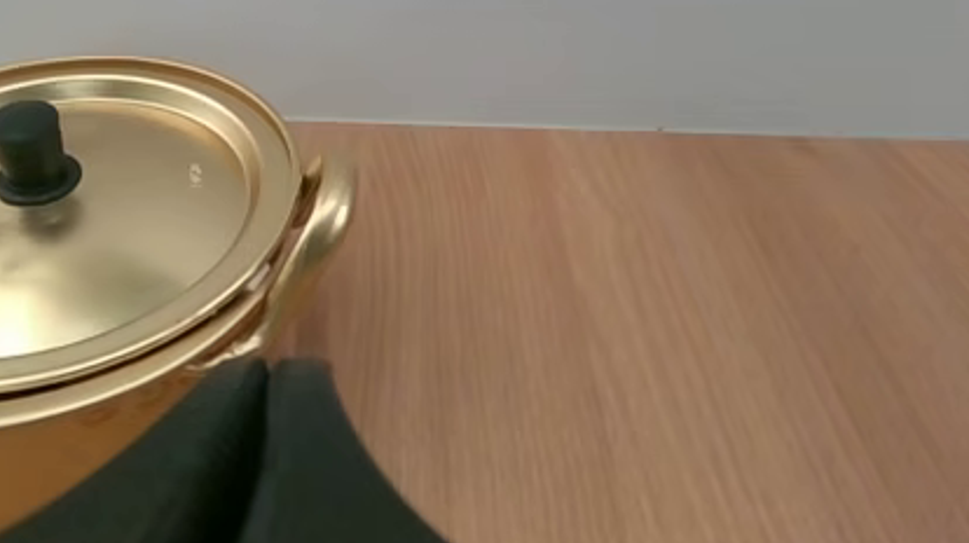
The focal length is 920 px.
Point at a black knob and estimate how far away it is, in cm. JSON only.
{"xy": [40, 174], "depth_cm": 27.5}
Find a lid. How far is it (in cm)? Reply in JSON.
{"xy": [24, 225], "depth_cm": 26.9}
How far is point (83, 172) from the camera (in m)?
0.291
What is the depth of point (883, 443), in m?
0.299
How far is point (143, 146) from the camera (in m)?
0.304
